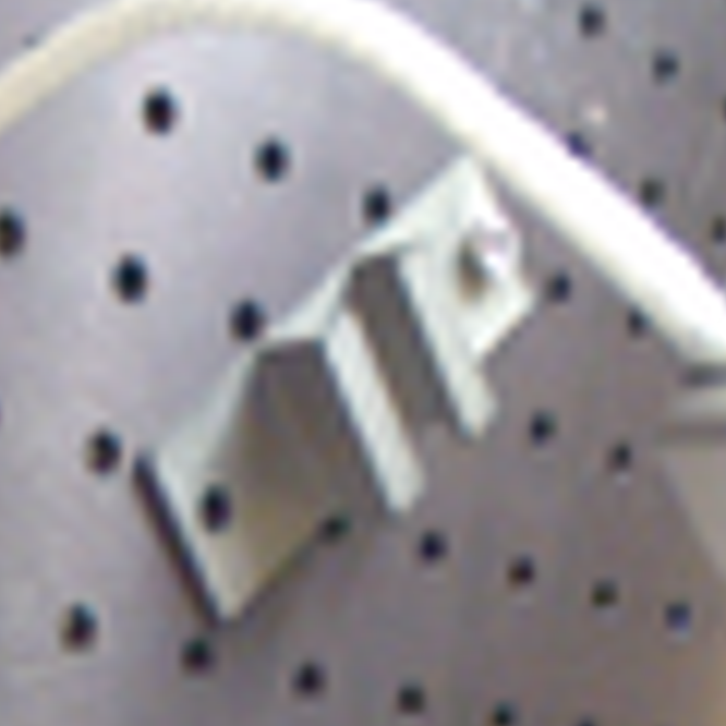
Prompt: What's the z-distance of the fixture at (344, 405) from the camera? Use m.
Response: ~0.223 m

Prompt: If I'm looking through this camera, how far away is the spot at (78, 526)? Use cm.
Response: ~22.5 cm

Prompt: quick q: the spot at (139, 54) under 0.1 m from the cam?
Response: no

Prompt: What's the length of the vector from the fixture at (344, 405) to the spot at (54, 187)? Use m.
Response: ~0.060 m

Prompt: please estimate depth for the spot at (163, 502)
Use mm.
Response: ~231 mm

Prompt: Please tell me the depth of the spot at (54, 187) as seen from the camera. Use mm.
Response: ~224 mm

